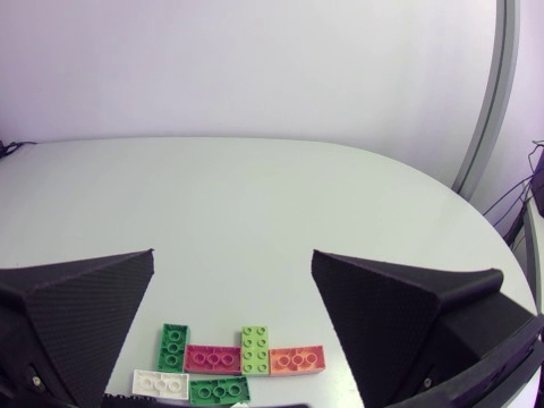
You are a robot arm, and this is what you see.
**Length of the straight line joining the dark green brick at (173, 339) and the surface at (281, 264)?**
The straight-line distance between the dark green brick at (173, 339) and the surface at (281, 264) is 0.191 m.

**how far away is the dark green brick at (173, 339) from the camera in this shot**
Along the camera's viewing axis, the dark green brick at (173, 339) is 0.262 m out.

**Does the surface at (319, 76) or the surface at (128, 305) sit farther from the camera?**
Of the surface at (319, 76) and the surface at (128, 305), the one sitting further away is the surface at (319, 76).

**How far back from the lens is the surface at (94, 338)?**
The distance from the camera to the surface at (94, 338) comes out to 0.057 m.

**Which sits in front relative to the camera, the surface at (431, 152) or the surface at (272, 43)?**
Between the surface at (431, 152) and the surface at (272, 43), the one more in the foreground is the surface at (272, 43).

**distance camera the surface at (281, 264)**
The range from the camera to the surface at (281, 264) is 0.384 m.

